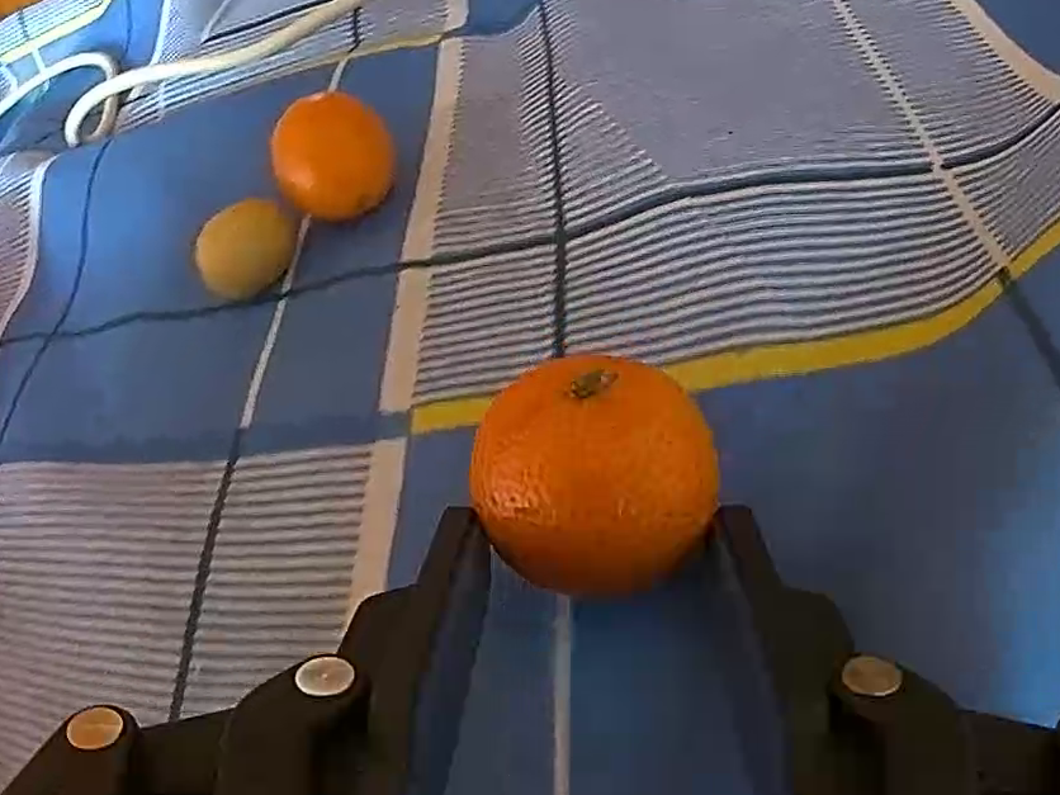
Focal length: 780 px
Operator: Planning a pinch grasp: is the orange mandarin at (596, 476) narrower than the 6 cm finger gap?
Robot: Yes
